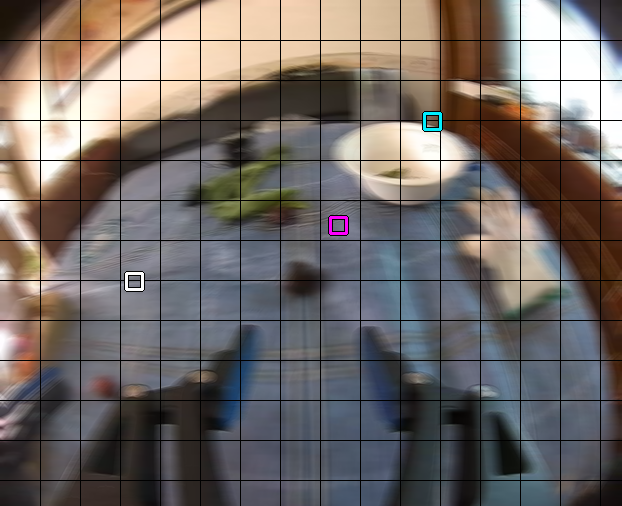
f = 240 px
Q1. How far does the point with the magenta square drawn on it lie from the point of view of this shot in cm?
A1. 23.3

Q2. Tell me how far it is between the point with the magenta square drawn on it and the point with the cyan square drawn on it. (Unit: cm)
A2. 137.1

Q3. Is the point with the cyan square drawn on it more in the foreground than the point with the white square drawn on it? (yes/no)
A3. no

